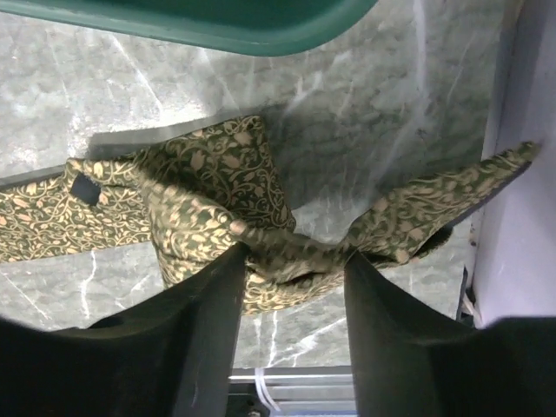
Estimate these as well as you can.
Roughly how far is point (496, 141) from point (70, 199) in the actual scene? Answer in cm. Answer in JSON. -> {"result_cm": 22.6}
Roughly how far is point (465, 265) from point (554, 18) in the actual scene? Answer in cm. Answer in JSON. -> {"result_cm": 14.6}
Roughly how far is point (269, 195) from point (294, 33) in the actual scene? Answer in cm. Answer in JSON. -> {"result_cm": 10.0}
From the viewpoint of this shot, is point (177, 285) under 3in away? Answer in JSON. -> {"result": false}
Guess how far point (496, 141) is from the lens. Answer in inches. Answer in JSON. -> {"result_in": 7.0}
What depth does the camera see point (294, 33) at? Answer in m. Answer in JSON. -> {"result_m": 0.078}
